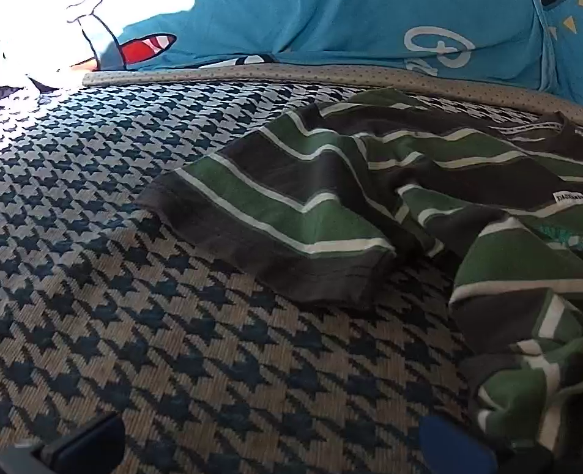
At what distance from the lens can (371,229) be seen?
21.3cm

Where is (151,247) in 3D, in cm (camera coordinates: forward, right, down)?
(24.2, -7.6, 0.4)

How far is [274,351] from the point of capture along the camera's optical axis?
18.8cm

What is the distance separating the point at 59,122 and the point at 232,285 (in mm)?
265

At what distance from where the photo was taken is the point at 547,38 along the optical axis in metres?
0.430

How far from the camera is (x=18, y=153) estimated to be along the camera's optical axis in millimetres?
317

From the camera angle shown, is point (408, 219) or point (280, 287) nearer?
point (280, 287)

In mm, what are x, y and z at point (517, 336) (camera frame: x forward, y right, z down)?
(160, 89, 36)

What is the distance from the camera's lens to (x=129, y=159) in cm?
31.5

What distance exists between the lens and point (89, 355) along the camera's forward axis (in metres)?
0.178

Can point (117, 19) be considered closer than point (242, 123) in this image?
No

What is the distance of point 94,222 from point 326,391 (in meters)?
0.173

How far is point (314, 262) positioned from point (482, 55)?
376 millimetres

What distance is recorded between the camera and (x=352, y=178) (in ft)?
0.905

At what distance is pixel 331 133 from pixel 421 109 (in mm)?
106

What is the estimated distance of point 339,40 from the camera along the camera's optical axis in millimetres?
461

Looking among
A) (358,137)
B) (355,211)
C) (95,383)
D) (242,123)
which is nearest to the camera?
(95,383)

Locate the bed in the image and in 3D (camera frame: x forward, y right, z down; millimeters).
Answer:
[79,266], at (219, -110, 13)
